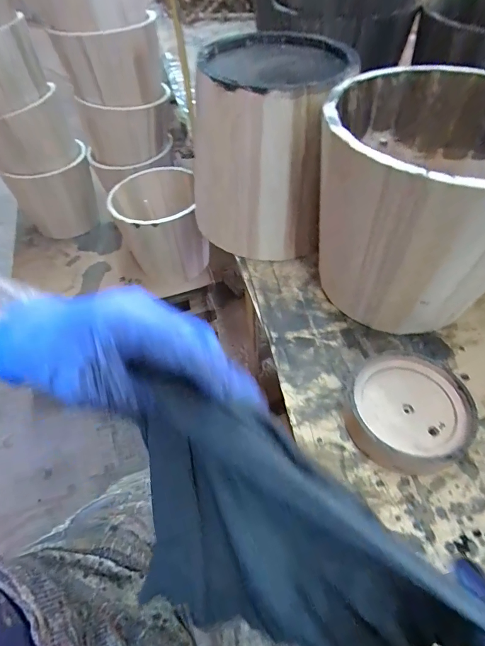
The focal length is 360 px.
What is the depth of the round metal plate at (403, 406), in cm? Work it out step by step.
Edges: (343, 414), (477, 414)
Actual size ≈ 12.5 cm
Size in pixels = 477 - 343 = 134 px
Depth = focal length × actual size / size in pixels = 360 × 12.5 / 134 = 33.6 cm
